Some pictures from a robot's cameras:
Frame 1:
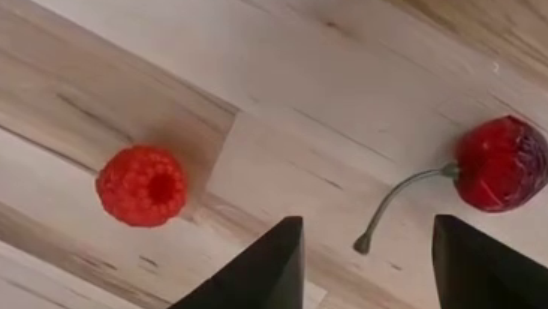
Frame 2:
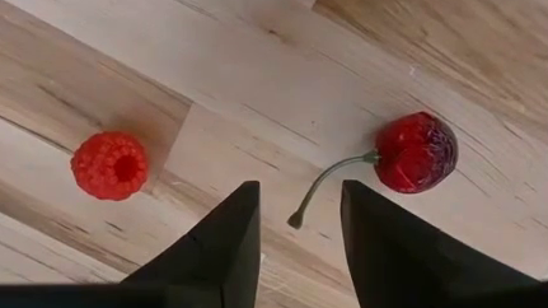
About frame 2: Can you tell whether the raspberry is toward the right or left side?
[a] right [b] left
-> [b]
